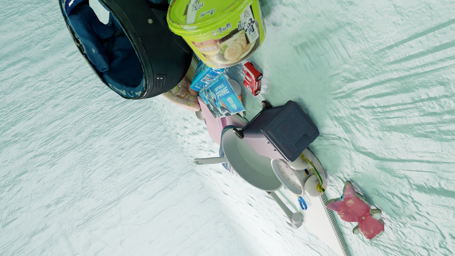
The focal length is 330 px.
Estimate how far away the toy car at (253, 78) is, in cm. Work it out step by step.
Opposite edges: (252, 63), (252, 93)
True span ≈ 6.2 cm
Apparent span = 93 - 63 = 30 px
Depth = focal length × true span / apparent span = 330 × 6.2 / 30 = 68.2 cm
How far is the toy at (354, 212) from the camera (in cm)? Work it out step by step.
Opposite edges: (332, 199), (375, 239)
True span ≈ 10.6 cm
Apparent span = √((375 - 332)² + (239 - 199)²) = 59 px
Depth = focal length × true span / apparent span = 330 × 10.6 / 59 = 59.3 cm
